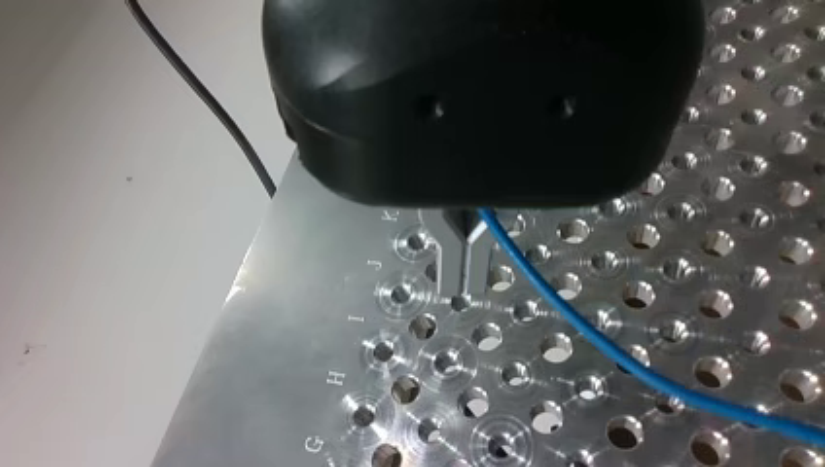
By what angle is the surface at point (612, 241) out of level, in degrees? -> approx. 0 degrees
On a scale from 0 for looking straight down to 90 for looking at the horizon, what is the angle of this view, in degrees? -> approx. 35 degrees
